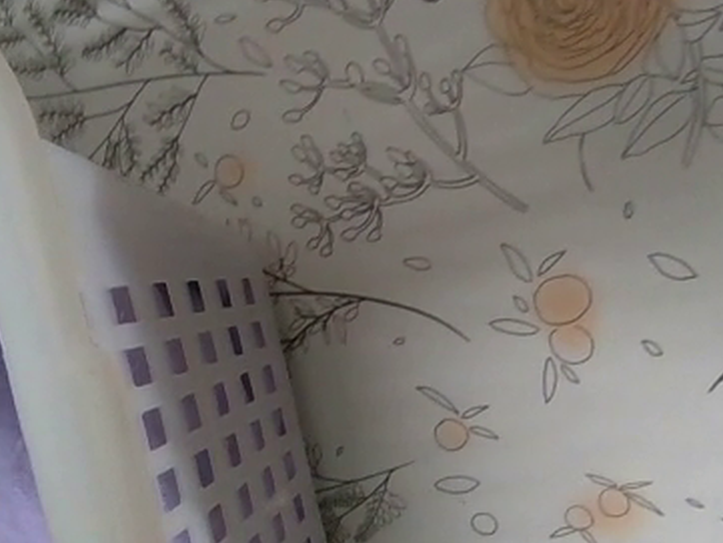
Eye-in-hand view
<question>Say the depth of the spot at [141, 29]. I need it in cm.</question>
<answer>21.8 centimetres.</answer>
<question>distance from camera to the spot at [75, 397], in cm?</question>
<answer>10.4 centimetres.</answer>
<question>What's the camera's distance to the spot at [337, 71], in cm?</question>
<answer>19.2 centimetres.</answer>
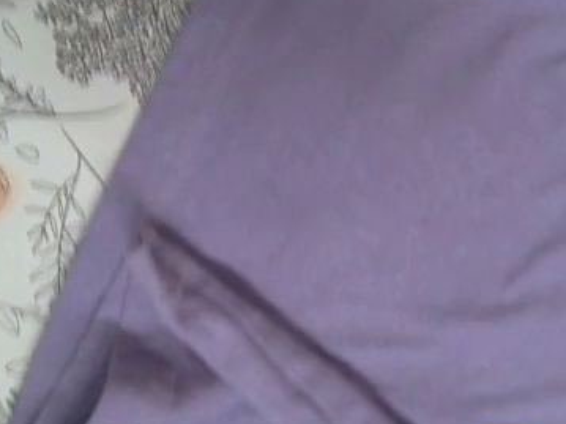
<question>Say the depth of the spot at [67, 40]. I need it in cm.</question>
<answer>20.7 centimetres.</answer>
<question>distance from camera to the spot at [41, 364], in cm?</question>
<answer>20.4 centimetres.</answer>
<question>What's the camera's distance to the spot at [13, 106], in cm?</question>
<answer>20.3 centimetres.</answer>
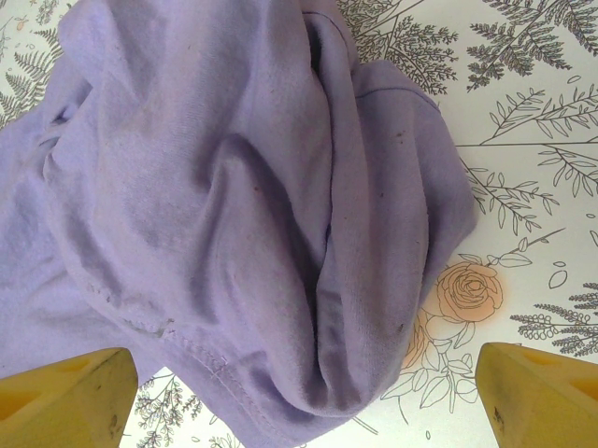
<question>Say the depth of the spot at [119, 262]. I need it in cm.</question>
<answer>20.3 centimetres.</answer>
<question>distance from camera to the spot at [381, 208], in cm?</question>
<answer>15.3 centimetres.</answer>
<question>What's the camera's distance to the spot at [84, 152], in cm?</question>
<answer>21.6 centimetres.</answer>
